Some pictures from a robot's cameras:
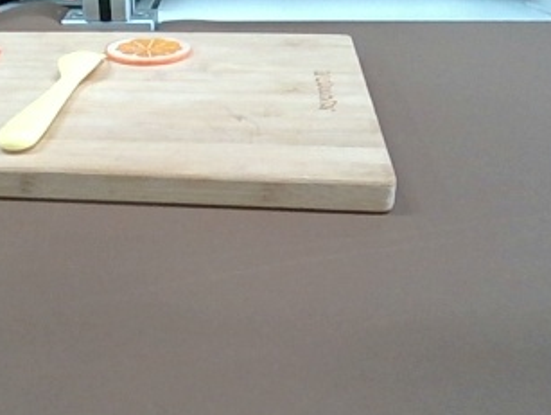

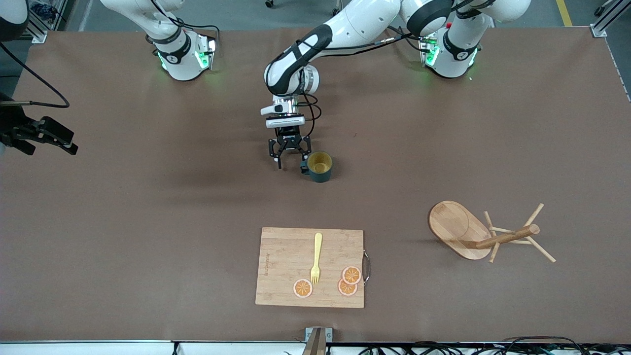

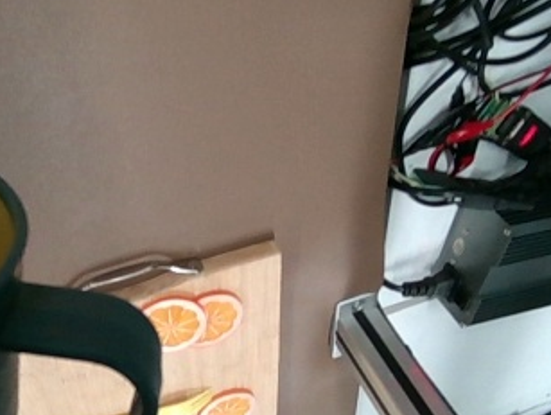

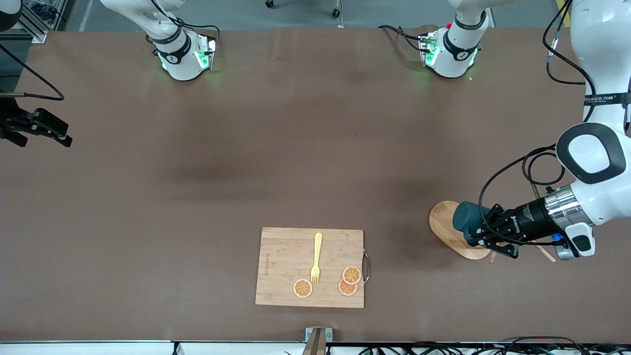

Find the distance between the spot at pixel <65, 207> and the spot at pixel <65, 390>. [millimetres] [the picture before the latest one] 171 millimeters
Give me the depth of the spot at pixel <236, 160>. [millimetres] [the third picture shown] 477 millimeters
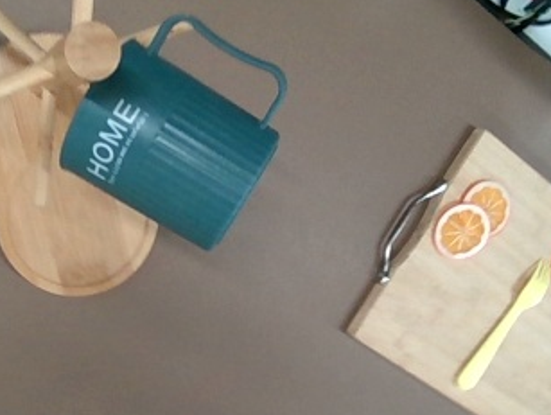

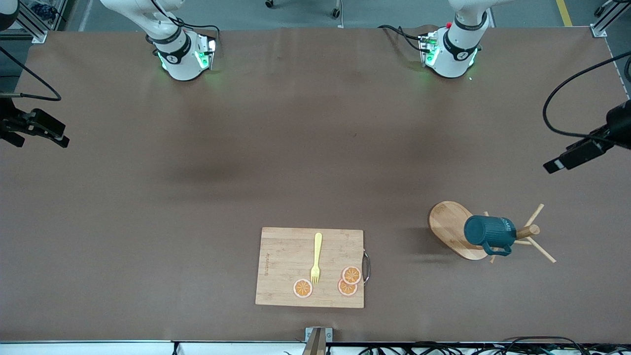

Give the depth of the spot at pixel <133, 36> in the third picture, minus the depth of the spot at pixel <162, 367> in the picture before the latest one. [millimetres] -244 millimeters
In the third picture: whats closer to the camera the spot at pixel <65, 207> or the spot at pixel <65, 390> The spot at pixel <65, 207>
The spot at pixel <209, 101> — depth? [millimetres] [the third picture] 439 millimeters
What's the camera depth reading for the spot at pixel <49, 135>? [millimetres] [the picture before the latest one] 442 millimeters
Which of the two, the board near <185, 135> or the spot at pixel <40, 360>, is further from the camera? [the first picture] The board near <185, 135>
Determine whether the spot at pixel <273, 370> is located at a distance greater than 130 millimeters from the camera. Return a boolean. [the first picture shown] True
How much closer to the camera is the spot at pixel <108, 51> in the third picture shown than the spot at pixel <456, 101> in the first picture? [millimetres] 81 millimeters
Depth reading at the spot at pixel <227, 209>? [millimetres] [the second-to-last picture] 364 millimeters
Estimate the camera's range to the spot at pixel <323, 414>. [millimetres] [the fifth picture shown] 710 millimeters
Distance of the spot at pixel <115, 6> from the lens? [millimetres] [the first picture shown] 584 millimeters
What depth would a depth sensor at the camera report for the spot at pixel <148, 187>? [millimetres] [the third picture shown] 459 millimeters
